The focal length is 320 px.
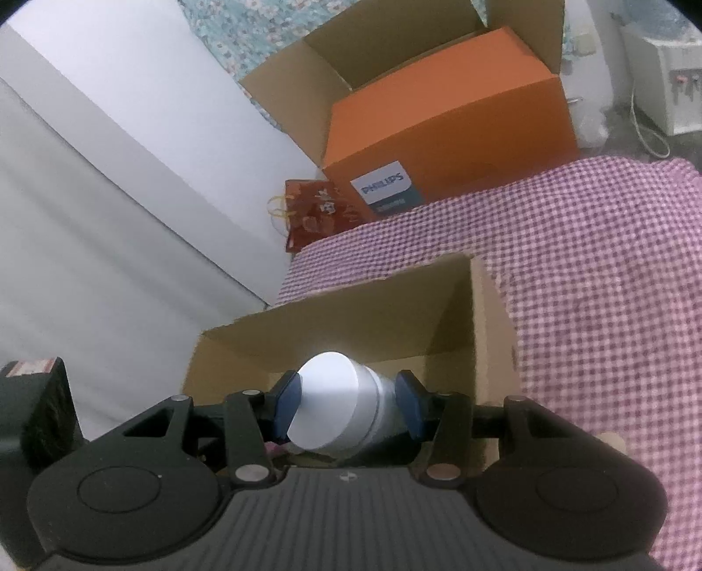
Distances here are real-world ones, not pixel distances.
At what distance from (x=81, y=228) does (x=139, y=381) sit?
557mm

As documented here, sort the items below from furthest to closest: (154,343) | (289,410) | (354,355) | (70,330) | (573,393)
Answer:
(154,343), (70,330), (354,355), (573,393), (289,410)

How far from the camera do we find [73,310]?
0.773 meters

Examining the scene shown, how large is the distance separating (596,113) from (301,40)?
3.258 feet

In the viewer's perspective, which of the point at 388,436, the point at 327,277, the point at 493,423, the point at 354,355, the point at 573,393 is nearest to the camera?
the point at 493,423

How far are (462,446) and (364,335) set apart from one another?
0.208 m

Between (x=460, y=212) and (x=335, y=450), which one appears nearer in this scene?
(x=335, y=450)

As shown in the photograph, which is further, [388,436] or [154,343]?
[154,343]

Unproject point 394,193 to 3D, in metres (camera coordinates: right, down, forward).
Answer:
(0.077, -0.181, 0.536)

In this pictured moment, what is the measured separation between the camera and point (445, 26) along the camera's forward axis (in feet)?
1.750

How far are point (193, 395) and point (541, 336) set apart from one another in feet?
1.099

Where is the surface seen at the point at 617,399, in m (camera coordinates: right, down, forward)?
(0.186, 0.069, 0.163)

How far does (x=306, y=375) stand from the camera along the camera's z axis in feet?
0.471

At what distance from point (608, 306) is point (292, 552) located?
266mm

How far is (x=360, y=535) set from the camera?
0.136 feet

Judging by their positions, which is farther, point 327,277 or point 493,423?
point 327,277

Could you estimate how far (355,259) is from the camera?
1.390 ft

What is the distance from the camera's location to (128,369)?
0.913 metres

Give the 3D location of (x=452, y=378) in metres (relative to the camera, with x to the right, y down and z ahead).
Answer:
(0.085, 0.064, 0.255)

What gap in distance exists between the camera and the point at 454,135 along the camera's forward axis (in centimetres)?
42.2

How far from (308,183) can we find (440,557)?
1151 millimetres

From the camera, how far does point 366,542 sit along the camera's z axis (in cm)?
4.0

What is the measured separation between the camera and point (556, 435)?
66 mm
